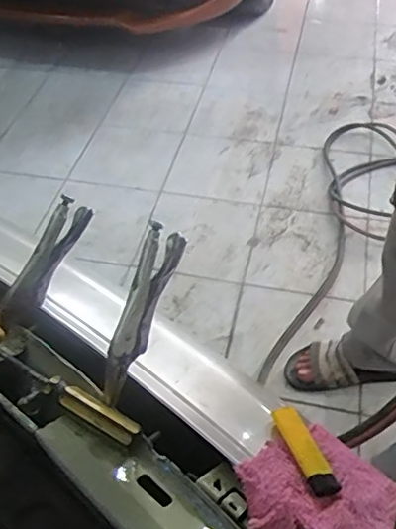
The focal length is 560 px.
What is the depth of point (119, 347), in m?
0.423
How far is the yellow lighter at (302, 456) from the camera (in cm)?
45.6
